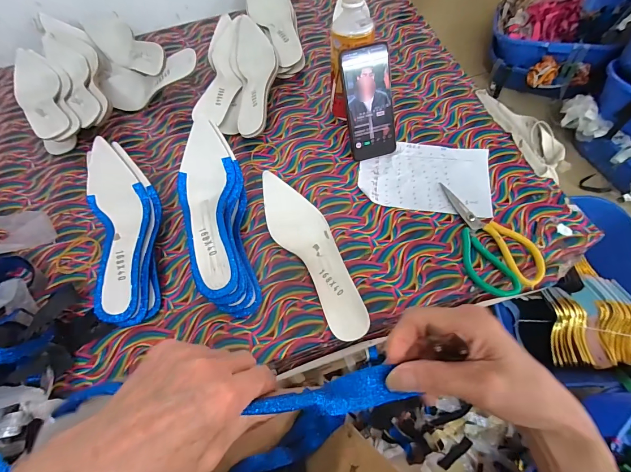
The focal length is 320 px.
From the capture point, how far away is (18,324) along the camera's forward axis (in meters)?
0.406

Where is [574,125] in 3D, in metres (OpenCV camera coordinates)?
(1.059, -0.454, 1.315)

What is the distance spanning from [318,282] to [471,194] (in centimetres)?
28.6

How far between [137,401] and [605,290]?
50.57 inches

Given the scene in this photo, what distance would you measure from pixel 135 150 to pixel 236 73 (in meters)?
0.241

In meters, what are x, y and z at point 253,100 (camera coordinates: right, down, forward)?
(-0.108, -0.237, 0.561)

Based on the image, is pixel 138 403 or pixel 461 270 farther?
pixel 461 270

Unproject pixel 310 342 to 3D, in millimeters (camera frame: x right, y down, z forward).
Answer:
(-6, 137, 415)

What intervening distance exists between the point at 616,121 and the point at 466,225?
1.253 metres

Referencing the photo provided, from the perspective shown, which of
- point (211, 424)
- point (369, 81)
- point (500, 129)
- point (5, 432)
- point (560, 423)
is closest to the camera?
point (211, 424)

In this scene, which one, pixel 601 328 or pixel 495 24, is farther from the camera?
pixel 495 24

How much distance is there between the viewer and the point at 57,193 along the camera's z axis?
0.543 meters

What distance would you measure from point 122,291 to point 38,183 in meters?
0.302

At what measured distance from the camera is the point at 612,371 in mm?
902

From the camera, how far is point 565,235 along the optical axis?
47.6 cm

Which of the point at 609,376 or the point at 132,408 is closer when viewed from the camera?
the point at 132,408

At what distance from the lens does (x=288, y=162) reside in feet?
1.803

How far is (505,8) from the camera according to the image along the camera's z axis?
5.187 feet

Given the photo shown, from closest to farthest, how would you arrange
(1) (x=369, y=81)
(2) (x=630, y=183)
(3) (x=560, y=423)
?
(3) (x=560, y=423)
(1) (x=369, y=81)
(2) (x=630, y=183)

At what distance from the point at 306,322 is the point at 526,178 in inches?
16.74

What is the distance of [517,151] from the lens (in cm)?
54.8

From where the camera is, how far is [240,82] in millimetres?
617

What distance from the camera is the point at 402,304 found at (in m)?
0.430
